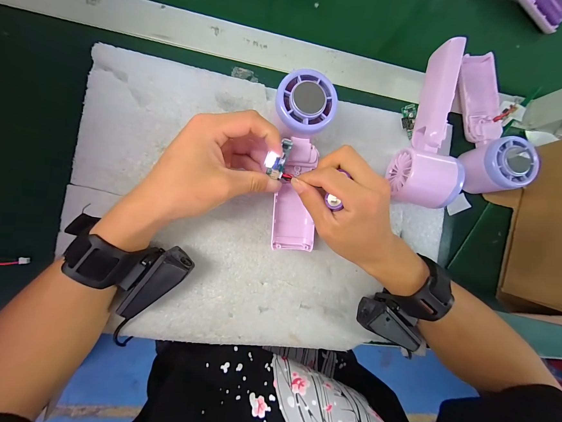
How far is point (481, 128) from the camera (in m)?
0.253
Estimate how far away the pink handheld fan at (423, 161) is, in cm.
26.3
